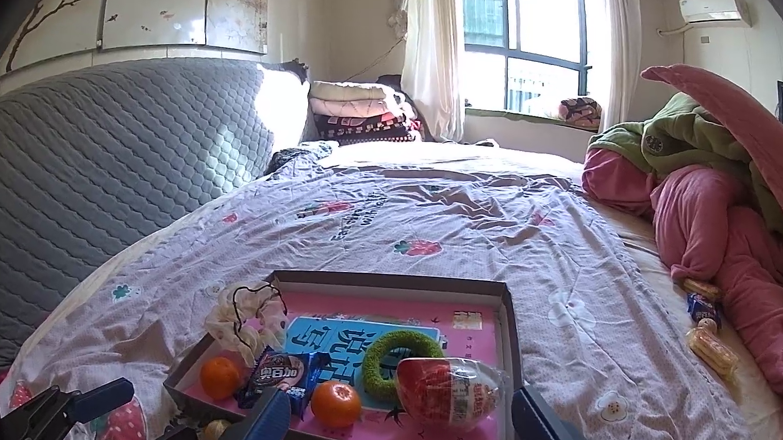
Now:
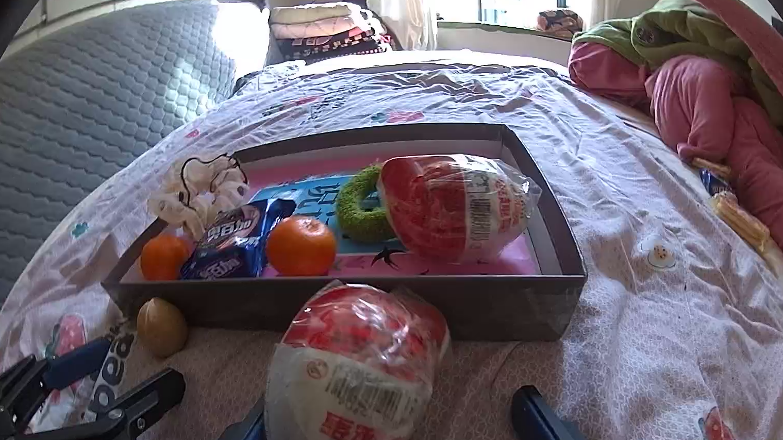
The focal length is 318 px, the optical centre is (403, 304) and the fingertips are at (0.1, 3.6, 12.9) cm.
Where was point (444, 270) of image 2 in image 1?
[433, 433]
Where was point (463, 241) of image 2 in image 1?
[447, 423]
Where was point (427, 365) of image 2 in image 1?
out of view
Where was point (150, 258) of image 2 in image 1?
[210, 378]
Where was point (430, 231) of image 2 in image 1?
[425, 416]
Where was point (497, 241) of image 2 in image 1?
[471, 422]
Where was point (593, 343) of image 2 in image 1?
out of view
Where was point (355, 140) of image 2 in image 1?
[378, 283]
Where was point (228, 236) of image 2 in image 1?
[278, 380]
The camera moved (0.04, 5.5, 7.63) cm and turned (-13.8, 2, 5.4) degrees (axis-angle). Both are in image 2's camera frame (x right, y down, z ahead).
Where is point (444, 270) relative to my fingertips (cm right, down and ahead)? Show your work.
Match in image 1: (433, 433)
Lens distortion: too large to triangulate
Estimated depth ≈ 16.1 cm
Right of the camera = (x - centre x) × depth / focal length = (444 - 403) × 16.1 / 318 = 2.1 cm
Down from the camera = (y - centre y) × depth / focal length = (270 - 304) × 16.1 / 318 = -1.7 cm
Offset = (right, down, depth) - fingertips = (2.1, -1.7, 16.1) - (0.1, 3.6, 12.9) = (2.0, -5.3, 3.2) cm
Between the fingers? no
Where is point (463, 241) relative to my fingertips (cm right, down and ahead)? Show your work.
Match in image 1: (447, 423)
Lens distortion: too large to triangulate
Estimated depth ≈ 13.8 cm
Right of the camera = (x - centre x) × depth / focal length = (463 - 403) × 13.8 / 318 = 2.6 cm
Down from the camera = (y - centre y) × depth / focal length = (241 - 304) × 13.8 / 318 = -2.7 cm
Offset = (right, down, depth) - fingertips = (2.6, -2.7, 13.8) - (0.1, 3.6, 12.9) = (2.5, -6.3, 0.9) cm
Between the fingers? no
